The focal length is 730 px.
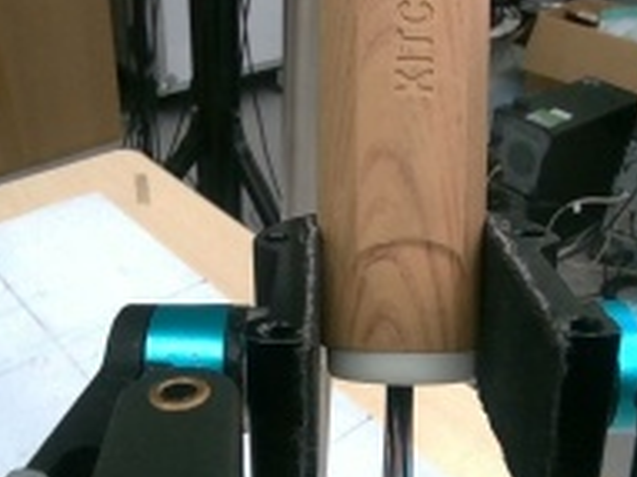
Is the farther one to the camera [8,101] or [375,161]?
[8,101]

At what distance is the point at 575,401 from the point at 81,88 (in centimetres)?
210.2

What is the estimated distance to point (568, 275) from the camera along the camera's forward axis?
172.5 cm

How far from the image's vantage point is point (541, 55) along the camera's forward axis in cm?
259.2

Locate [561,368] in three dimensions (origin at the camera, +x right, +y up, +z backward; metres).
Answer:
(0.025, -0.013, -0.073)

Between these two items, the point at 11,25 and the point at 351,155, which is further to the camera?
the point at 11,25

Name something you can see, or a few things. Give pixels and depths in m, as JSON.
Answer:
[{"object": "wooden handle", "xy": [401, 85], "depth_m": 0.098}]

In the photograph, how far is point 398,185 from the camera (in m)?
0.098

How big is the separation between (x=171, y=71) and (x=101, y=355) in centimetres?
170.4

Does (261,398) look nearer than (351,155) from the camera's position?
Yes

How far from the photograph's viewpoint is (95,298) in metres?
0.586

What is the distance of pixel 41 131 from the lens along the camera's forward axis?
199.1cm

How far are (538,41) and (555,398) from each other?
272.7 centimetres

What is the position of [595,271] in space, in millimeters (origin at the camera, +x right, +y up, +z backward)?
(664, -81, -1733)

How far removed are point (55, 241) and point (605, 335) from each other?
0.634 meters

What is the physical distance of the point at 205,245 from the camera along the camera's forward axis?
680mm

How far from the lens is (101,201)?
0.709m

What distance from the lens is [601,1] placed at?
2759 mm
